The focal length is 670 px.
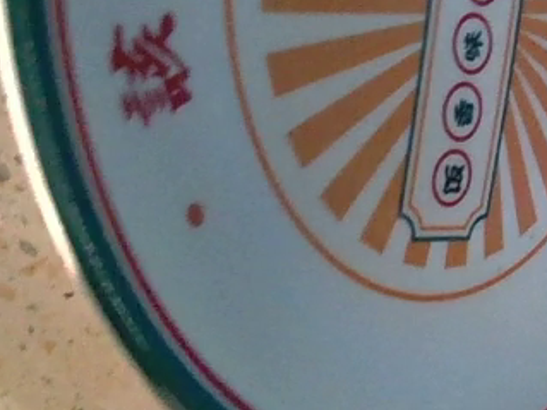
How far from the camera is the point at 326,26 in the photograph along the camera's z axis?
0.349ft

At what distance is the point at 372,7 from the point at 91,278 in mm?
63

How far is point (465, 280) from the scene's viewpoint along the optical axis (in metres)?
0.136

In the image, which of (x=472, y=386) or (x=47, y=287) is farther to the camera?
(x=472, y=386)

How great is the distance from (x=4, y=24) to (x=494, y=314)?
0.111 m

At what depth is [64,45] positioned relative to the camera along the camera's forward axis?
0.080 meters

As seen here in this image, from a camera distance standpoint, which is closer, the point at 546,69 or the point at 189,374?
the point at 189,374

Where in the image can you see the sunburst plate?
(426, 83)

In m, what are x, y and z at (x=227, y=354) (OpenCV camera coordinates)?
(-0.007, 0.022, 0.099)

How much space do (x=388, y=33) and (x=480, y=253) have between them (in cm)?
5.2

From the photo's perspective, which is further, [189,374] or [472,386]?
[472,386]

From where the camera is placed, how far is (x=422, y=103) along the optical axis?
0.394ft

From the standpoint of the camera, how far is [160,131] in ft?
0.298

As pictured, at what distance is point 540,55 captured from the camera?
137 mm

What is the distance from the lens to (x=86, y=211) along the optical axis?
0.083 meters

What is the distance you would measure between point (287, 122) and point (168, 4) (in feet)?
0.084

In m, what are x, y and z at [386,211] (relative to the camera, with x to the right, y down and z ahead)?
(0.020, 0.001, 0.119)

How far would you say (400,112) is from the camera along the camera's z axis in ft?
0.386
